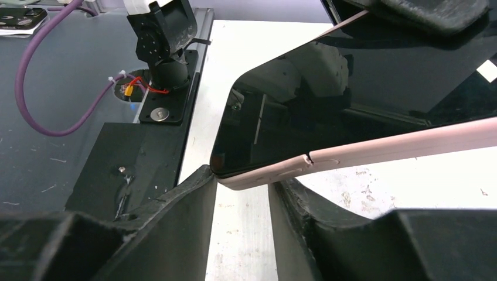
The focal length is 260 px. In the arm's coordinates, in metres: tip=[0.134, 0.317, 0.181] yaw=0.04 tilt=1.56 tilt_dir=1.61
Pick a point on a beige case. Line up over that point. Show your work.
Beige case: pixel (472, 134)
Where the gripper would land: (241, 171)
Error right in the picture ~ 0.062 m
Error up in the picture ~ -0.037 m, after correcting for the viewing angle (in raw pixels, the point is above the landing spot)
Picture right, in the arm's axes = (cos(yaw), sin(yaw)) = (cos(0.04), sin(0.04)) = (0.999, 0.040)
Picture up, in the arm's axes = (-sin(yaw), cos(yaw)) = (-0.040, 0.999)
Move = error right * picture right + error up * picture up = 0.062 * (0.999, 0.040) + (-0.037) * (-0.040, 0.999) = (0.063, -0.034) m
Goal = tip + move = (0.134, 0.317) + (0.063, -0.034) = (0.197, 0.283) m
Length of the move = sqrt(0.063**2 + (-0.034)**2) = 0.072 m
Lined up before moving (within 0.02 m)? 0.072 >= 0.02, so no
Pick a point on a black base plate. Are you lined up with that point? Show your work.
Black base plate: pixel (171, 102)
Where the gripper would land: (241, 171)
Error right in the picture ~ -0.121 m
Error up in the picture ~ 0.242 m
Picture right, in the arm's axes = (cos(yaw), sin(yaw)) = (cos(0.04), sin(0.04)) = (0.999, 0.040)
Picture up, in the arm's axes = (-sin(yaw), cos(yaw)) = (-0.040, 0.999)
Move = error right * picture right + error up * picture up = -0.121 * (0.999, 0.040) + 0.242 * (-0.040, 0.999) = (-0.131, 0.237) m
Goal = tip + move = (0.134, 0.317) + (-0.131, 0.237) = (0.003, 0.554) m
Length of the move = sqrt((-0.131)**2 + 0.237**2) = 0.271 m
Lined up (within 0.02 m)? 0.271 >= 0.02, so no
